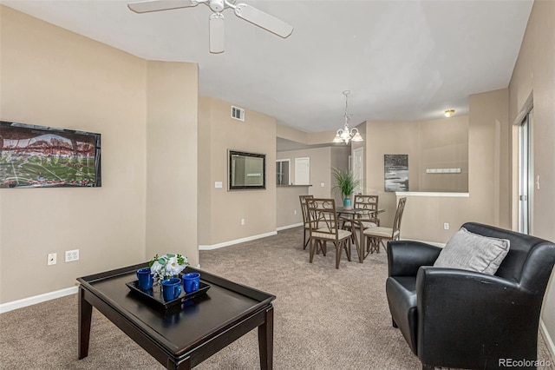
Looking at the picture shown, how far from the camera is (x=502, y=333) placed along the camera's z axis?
1.42m

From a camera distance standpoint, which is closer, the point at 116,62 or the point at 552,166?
the point at 552,166

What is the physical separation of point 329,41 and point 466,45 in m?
1.49

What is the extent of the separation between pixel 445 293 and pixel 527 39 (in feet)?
8.84

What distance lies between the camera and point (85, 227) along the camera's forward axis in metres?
2.86

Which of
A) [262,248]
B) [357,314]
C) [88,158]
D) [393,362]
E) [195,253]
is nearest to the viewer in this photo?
[393,362]

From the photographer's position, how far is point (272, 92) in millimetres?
4395

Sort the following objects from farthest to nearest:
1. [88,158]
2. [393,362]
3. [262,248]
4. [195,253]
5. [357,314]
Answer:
[262,248] → [195,253] → [88,158] → [357,314] → [393,362]

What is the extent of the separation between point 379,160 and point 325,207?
120 inches

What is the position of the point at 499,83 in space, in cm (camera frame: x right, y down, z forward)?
(328, -149, 396)

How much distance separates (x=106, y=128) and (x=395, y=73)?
3.65 m

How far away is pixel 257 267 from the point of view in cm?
371

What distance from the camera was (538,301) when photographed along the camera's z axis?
140 centimetres

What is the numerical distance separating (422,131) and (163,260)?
6363mm

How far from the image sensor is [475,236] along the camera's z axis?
5.89 ft

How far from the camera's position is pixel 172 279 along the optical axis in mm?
1578

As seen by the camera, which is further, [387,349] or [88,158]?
[88,158]

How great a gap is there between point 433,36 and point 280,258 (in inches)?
132

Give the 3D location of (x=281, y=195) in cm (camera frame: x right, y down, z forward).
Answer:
(10, 28, 689)

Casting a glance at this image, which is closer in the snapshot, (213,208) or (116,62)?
(116,62)

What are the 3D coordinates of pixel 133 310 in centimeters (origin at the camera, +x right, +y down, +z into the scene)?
(-76, 67, 143)

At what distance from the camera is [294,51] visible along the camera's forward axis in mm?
3035

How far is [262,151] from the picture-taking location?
18.9 feet
